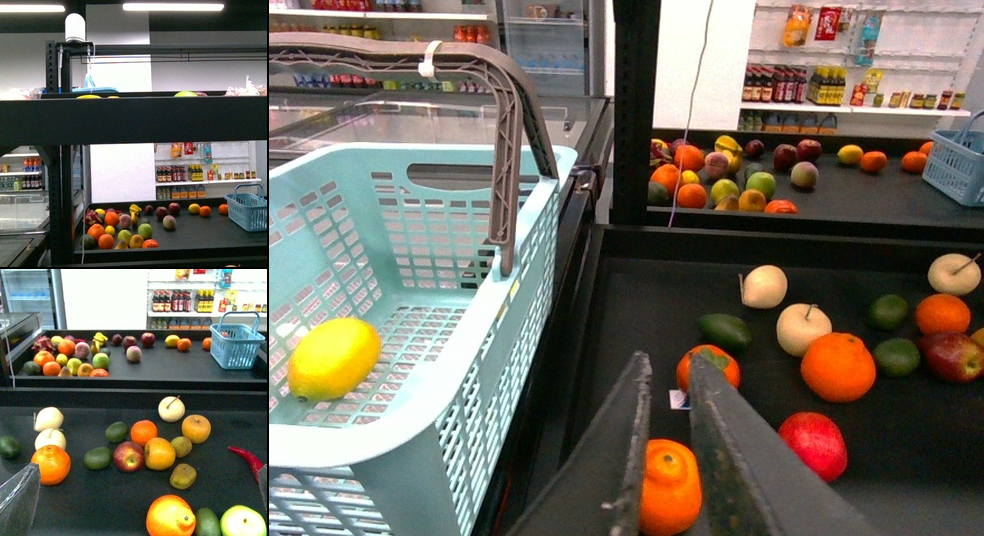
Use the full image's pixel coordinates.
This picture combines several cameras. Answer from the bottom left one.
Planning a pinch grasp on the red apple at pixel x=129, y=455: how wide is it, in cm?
About 8.0 centimetres.

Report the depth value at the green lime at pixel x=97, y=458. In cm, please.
About 70.6 centimetres.

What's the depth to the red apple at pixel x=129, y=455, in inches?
About 27.4 inches.

